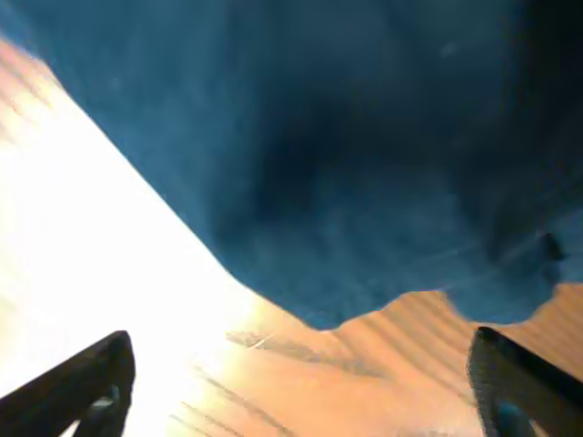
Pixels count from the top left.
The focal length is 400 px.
Prompt: Pick the nearer of the spot at (85,135) and the spot at (566,396).
Response: In the comparison between the spot at (85,135) and the spot at (566,396), the closer to the camera is the spot at (566,396).

Prompt: What is the depth value of the spot at (434,306), in mm?
Response: The image puts the spot at (434,306) at a depth of 177 mm.

Prompt: Looking at this photo, would you say the spot at (294,381) is nearer to the camera than the spot at (113,219)?
Response: No.

Prompt: i need the depth for the spot at (193,304)
(Unit: mm)
Response: The spot at (193,304) sits 182 mm from the camera.

